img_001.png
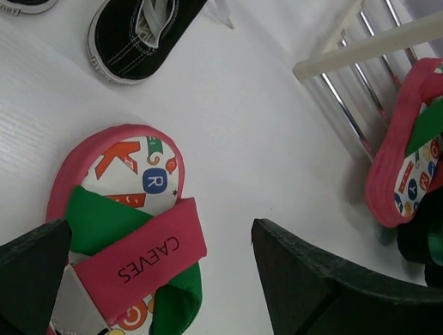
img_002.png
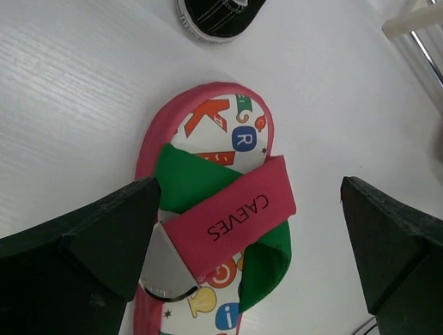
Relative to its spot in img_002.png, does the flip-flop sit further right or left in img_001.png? Left.
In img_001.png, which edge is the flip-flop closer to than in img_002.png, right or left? Left.
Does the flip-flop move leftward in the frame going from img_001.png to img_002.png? No.
